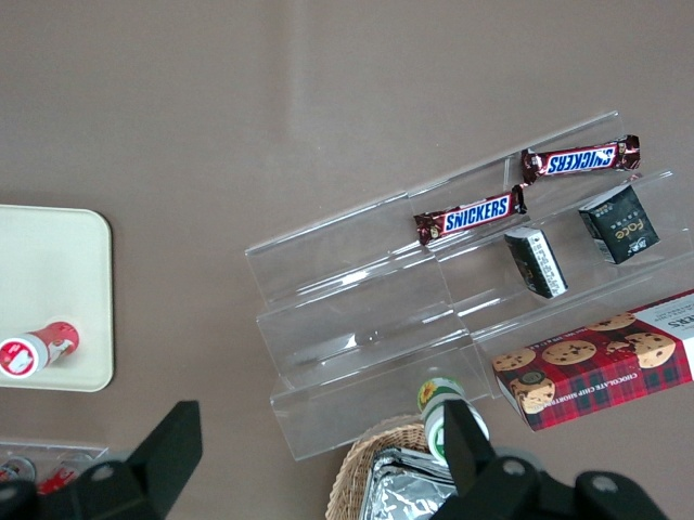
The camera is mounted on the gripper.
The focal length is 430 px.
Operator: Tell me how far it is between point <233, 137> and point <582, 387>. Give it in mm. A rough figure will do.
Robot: Just about 480 mm.
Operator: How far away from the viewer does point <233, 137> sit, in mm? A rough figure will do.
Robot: It's roughly 557 mm from the lens.
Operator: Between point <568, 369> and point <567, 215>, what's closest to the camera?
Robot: Point <568, 369> is in front.
